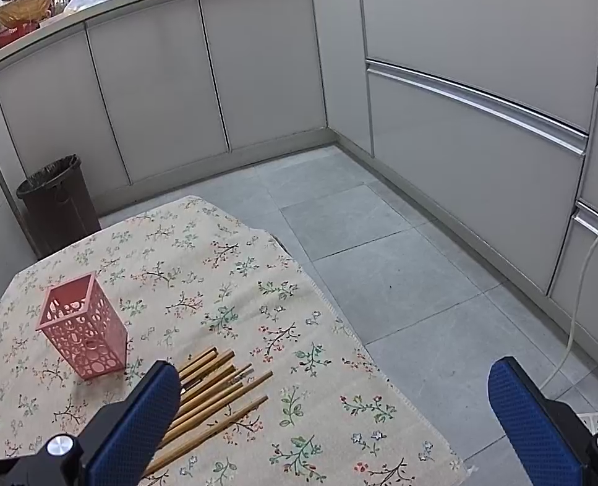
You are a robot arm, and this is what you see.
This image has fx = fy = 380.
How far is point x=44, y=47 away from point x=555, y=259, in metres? 1.584 m
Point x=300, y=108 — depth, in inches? 56.6 in
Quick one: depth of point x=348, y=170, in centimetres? 134.3 cm
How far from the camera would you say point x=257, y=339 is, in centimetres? 42.7 cm
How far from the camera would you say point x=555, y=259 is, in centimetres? 56.7 cm
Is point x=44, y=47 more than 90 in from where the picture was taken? no
